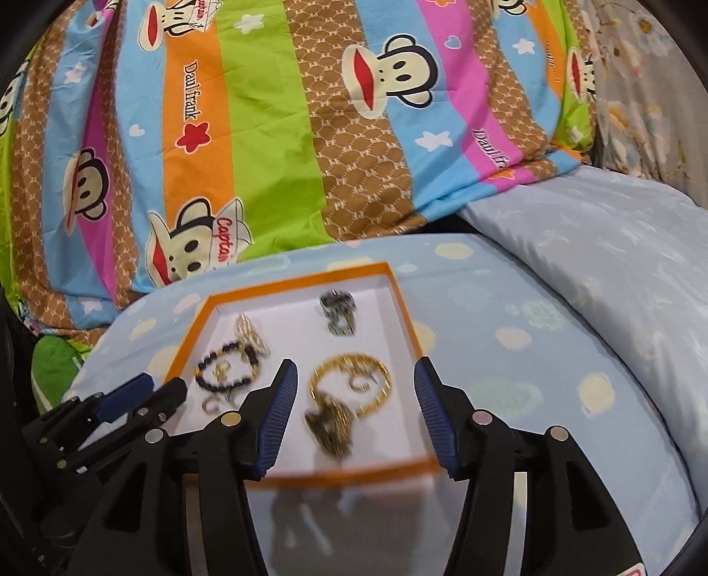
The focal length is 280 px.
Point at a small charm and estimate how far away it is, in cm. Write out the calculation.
Position in the image: (337, 305)
Opposite edges: (326, 317), (355, 308)
Span in pixels = sqrt((355 - 326)**2 + (317 - 308)**2) = 30 px
Actual span ~ 2.9 cm
Depth = focal length * actual span / span in pixels = 280 * 2.9 / 30 = 27.1 cm
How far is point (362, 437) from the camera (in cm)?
16.1
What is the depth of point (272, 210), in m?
0.411
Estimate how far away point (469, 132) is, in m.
0.409
